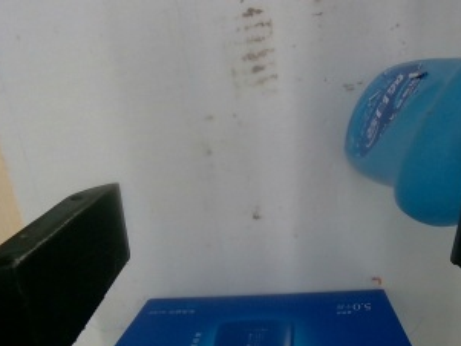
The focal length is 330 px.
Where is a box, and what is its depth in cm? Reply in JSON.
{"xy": [326, 329], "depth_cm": 28.0}
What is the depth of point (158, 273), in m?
0.347
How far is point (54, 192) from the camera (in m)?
0.333
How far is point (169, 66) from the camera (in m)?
0.294
